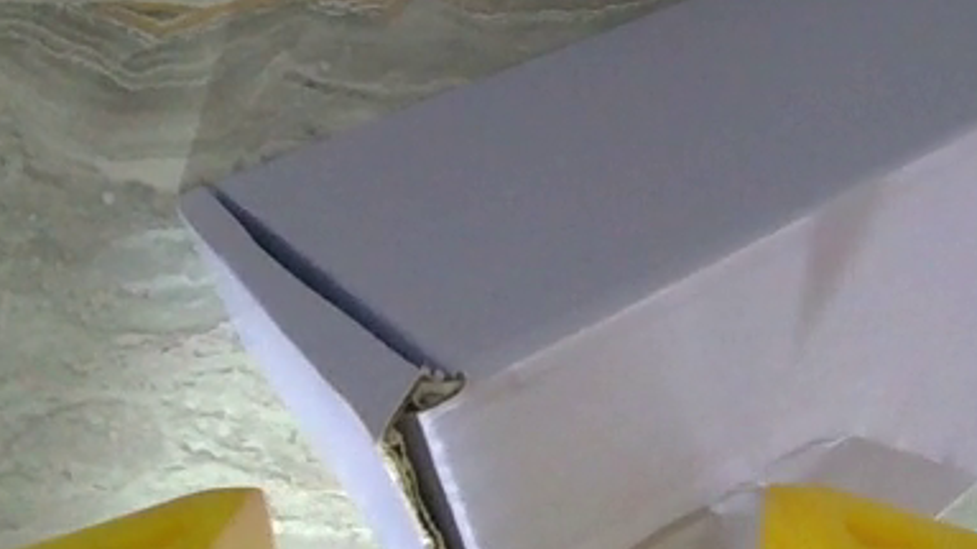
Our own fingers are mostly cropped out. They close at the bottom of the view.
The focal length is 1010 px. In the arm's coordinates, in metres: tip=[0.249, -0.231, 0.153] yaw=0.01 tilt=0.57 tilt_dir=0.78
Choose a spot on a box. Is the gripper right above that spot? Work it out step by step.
Box: pixel (860, 215)
Where the gripper would land: (511, 544)
Gap right in the image ≈ 0.036 m
Gap up in the image ≈ 0.030 m
Image right, in the arm's axes = (cos(yaw), sin(yaw)) = (cos(0.01), sin(0.01)) = (1.000, 0.010)
Image up, in the arm's axes = (-sin(yaw), cos(yaw)) = (-0.010, 1.000)
Move = gap right × image right + gap up × image up = 0.036 × (1.000, 0.010) + 0.030 × (-0.010, 1.000) = (0.036, 0.030) m
Goal = tip + move = (0.249, -0.231) + (0.036, 0.030) = (0.285, -0.201) m
Length of the move = √(0.036² + 0.030²) = 0.047 m
Lined up (within 0.02 m)? 0.047 ≥ 0.02, so no
